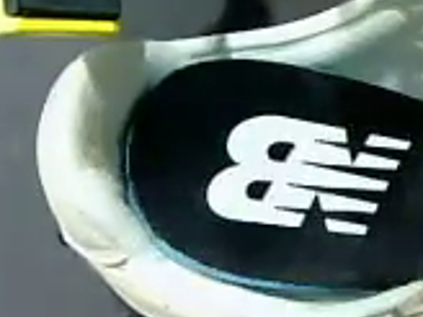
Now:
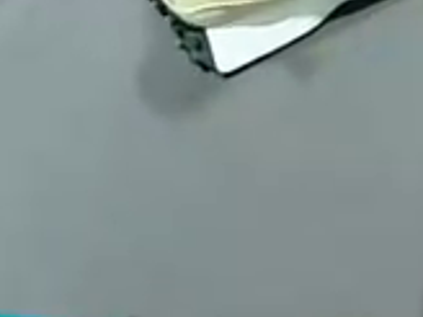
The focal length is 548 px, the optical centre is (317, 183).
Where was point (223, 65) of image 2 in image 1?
out of view
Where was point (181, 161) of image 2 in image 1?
out of view
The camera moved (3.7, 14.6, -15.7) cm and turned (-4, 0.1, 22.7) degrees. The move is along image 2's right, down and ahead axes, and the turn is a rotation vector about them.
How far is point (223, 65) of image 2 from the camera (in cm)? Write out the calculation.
Same point in image 1: out of view, so can't triangulate
Depth ≈ 34.7 cm
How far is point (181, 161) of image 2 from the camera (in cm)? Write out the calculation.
Same point in image 1: out of view, so can't triangulate
Depth ≈ 34.6 cm
